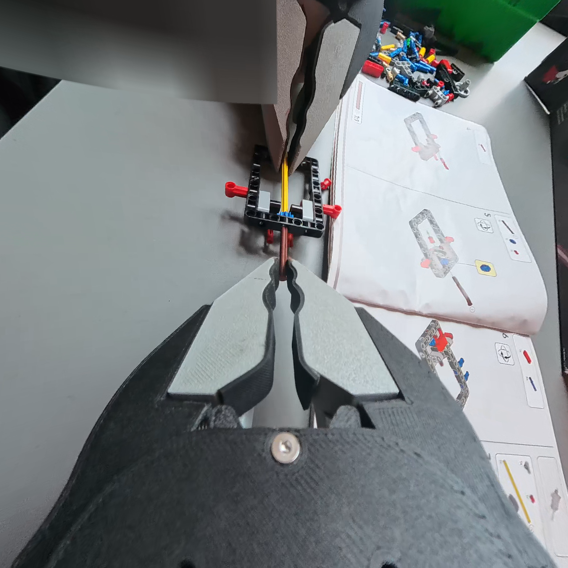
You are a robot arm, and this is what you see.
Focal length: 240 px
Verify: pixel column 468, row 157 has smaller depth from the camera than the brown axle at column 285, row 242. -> nope
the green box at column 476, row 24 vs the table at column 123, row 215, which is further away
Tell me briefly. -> the green box
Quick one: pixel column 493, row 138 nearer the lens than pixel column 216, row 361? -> nope
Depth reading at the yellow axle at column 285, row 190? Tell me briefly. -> Its depth is about 17.8 cm.
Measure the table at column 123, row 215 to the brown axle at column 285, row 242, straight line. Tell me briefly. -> Looks like 11.4 cm.
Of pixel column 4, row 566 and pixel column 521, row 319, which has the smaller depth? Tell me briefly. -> Looks like pixel column 4, row 566.
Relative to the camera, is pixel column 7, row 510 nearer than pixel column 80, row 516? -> nope
